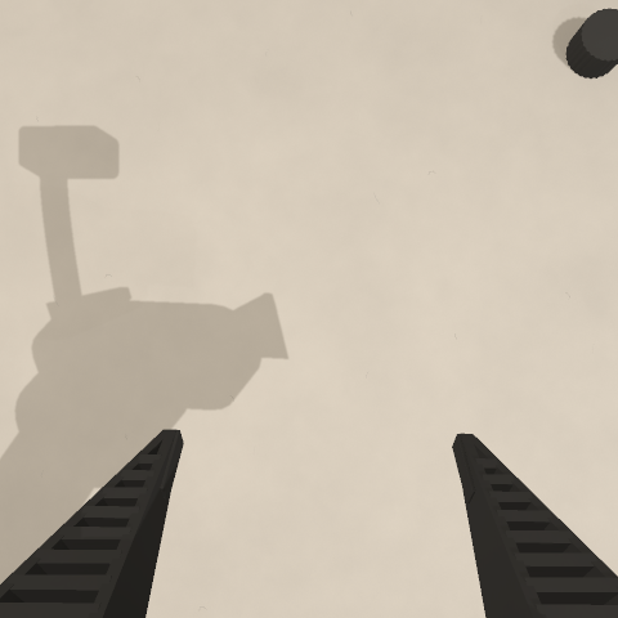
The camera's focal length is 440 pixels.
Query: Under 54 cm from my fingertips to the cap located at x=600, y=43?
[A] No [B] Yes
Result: B
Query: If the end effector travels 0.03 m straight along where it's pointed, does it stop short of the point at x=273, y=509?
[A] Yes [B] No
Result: A
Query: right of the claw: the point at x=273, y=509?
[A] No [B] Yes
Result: A
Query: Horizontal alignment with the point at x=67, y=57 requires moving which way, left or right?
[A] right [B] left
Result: B
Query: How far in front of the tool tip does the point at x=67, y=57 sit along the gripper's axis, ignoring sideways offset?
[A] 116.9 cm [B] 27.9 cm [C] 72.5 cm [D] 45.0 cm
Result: B
